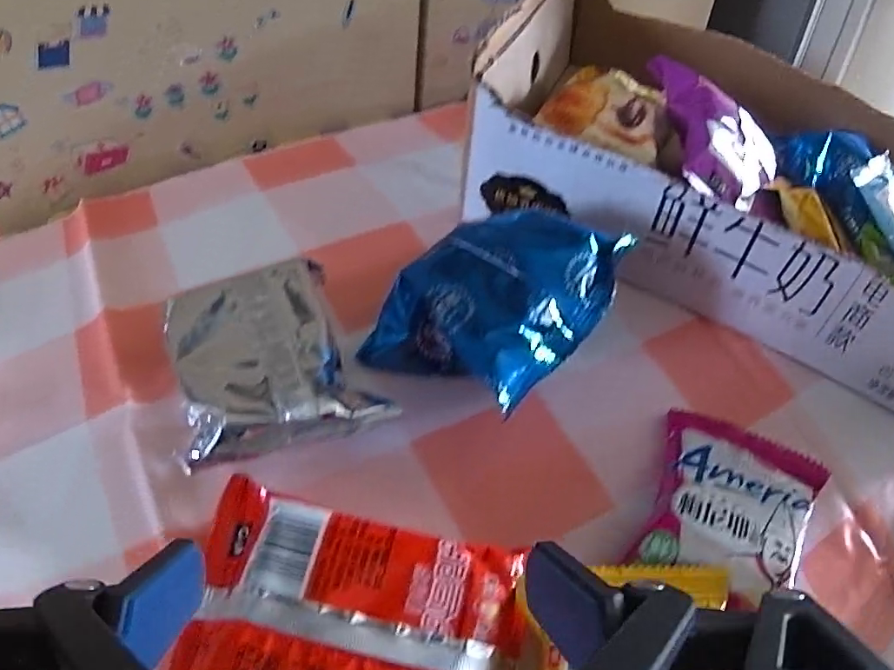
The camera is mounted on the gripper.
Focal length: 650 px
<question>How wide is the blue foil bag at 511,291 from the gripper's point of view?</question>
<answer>65 millimetres.</answer>
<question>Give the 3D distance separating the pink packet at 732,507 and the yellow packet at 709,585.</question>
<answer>33 millimetres.</answer>
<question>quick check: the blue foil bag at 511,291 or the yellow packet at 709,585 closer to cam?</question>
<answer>The yellow packet.</answer>
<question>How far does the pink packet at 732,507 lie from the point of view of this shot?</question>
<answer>186 millimetres.</answer>
